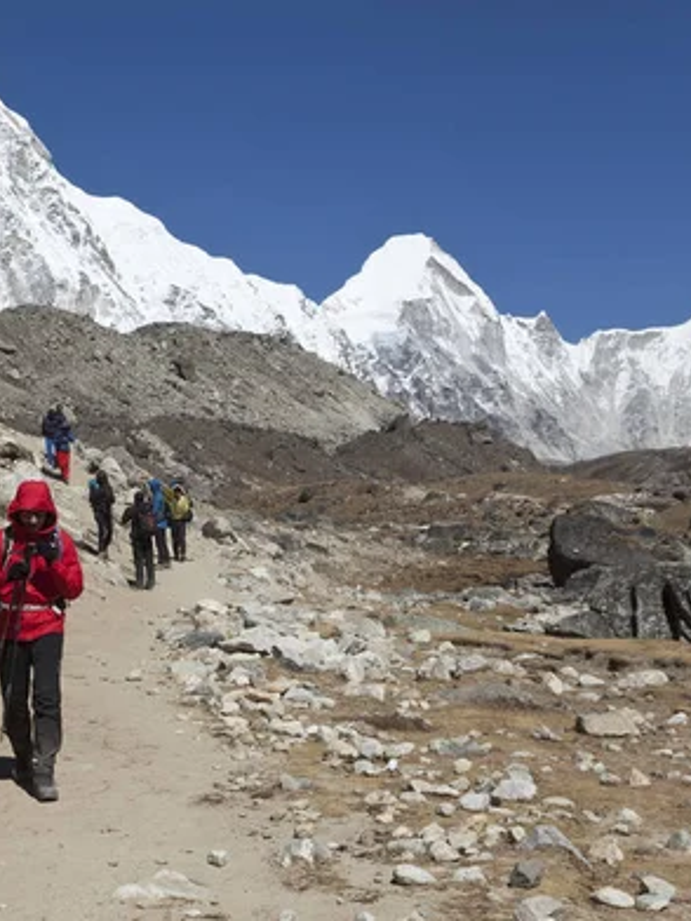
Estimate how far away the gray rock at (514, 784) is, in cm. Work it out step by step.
Edge pixels: (491, 791), (537, 791)
True size ≈ 37.2 cm
Apparent size = 537 − 491 = 46 px
Focal length ≈ 1230 px
Depth = focal length × true size / apparent size = 1230 × 37.2 / 46 = 994.7 cm
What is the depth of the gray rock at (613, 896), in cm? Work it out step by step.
Edge pixels: (591, 893), (635, 906)
True size ≈ 27.8 cm
Apparent size = √((635 − 591)² + (906 − 893)²) = 46 px
Depth = focal length × true size / apparent size = 1230 × 27.8 / 46 = 743.3 cm
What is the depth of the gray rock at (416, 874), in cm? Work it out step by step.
Edge pixels: (391, 878), (436, 879)
True size ≈ 29.3 cm
Apparent size = √((436 − 391)² + (879 − 878)²) = 45 px
Depth = focal length × true size / apparent size = 1230 × 29.3 / 45 = 800.9 cm
